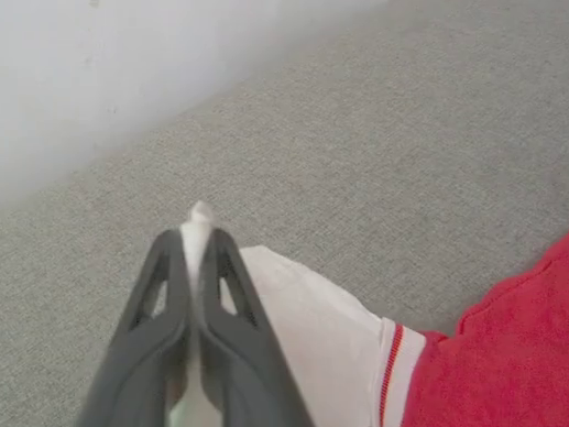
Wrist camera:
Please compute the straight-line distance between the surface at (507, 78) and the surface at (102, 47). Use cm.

~33.3 cm

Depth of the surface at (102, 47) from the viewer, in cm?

~46.2 cm

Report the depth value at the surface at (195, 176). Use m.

~0.340 m

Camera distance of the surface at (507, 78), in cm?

~42.5 cm

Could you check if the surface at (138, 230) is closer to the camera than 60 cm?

yes

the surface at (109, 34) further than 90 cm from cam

no

